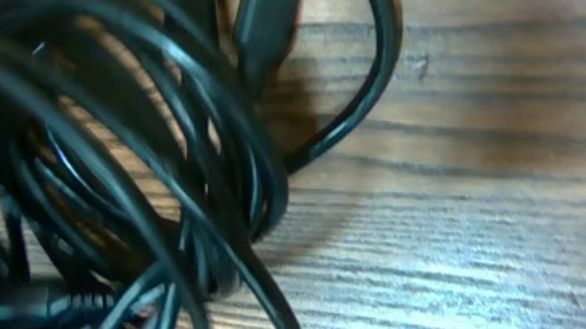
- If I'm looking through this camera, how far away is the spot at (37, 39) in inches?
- approximately 4.9 inches
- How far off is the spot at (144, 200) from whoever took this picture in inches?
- approximately 4.3 inches
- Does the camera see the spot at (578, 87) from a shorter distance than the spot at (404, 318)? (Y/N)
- Y
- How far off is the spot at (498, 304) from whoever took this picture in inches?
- approximately 5.2 inches
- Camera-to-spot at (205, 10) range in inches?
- approximately 5.0 inches
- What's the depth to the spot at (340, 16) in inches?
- approximately 4.8 inches
